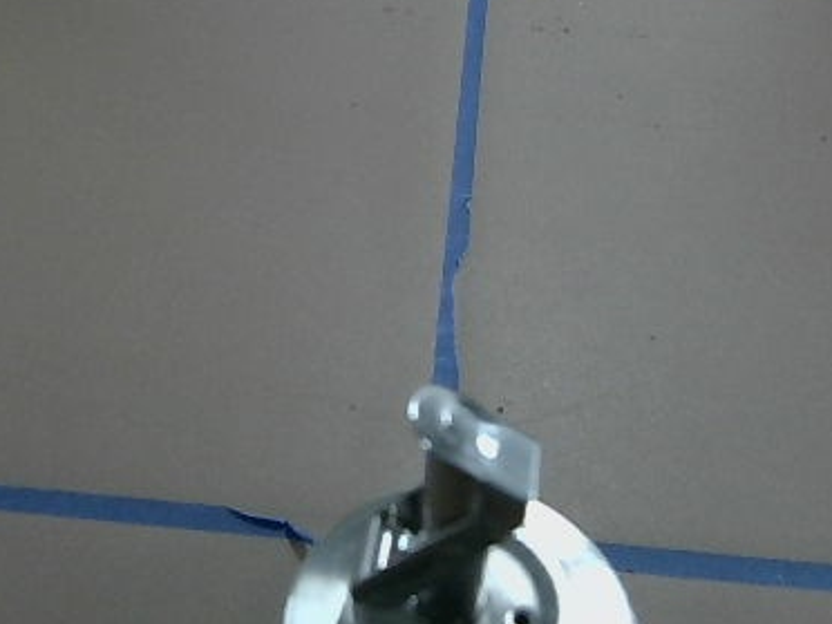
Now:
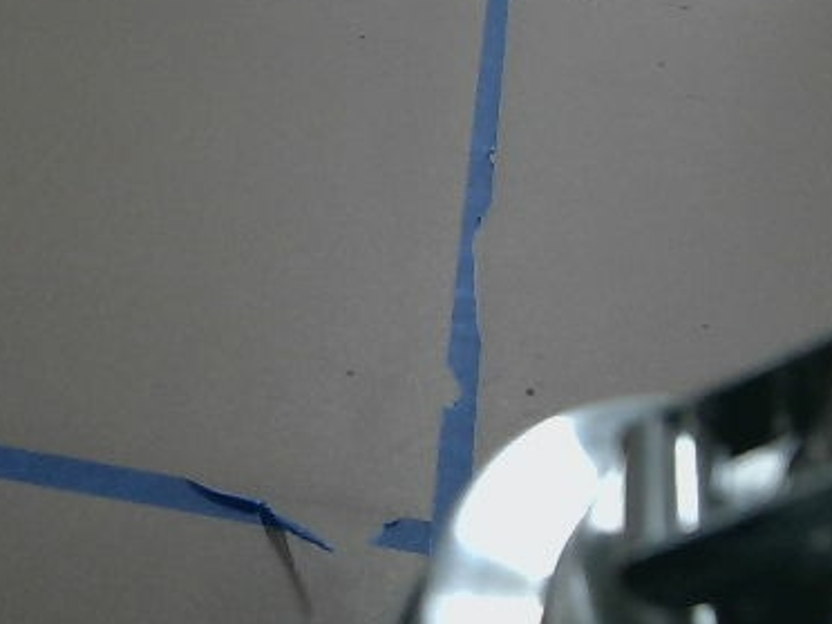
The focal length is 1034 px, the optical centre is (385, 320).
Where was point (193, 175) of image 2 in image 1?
[217, 250]
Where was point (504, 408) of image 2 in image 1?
hidden
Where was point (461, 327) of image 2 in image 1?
[443, 360]
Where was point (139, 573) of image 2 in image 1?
[194, 584]
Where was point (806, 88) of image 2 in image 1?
[753, 103]
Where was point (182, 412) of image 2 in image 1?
[219, 453]
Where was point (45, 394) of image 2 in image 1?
[113, 449]
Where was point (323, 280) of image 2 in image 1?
[327, 331]
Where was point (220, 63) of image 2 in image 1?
[234, 145]
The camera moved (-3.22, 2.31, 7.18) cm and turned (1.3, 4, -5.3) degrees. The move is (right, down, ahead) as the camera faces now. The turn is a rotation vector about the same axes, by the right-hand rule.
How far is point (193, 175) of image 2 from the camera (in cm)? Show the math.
In image 1: (217, 250)
Lens distortion: small
Without the rotation = (217, 250) rotated by (-1.3, -4, 5.3) degrees = (149, 254)
Disparity in y = 254 - 175 = 79 px
Pixels from centre = 254 - 320 = -66 px
Depth = (focal length * move down - pixels from centre * move ahead) / disparity = (1034 * 2.31 - (-66) * 7.18) / 79 = (2388.54 - (-473.88)) / 79 = 2862.42 / 79 = 36.2 cm
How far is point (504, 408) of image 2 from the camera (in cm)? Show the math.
In image 1: hidden, so can't triangulate
Estimated depth ≈ 30.9 cm
